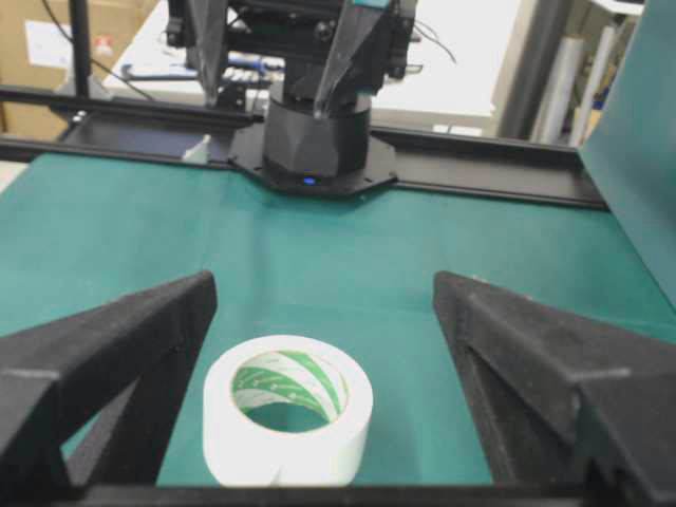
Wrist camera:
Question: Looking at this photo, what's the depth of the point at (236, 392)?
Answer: approximately 50.1 centimeters

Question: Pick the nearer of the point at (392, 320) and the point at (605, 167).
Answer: the point at (392, 320)

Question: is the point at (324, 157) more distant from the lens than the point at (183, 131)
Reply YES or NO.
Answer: NO

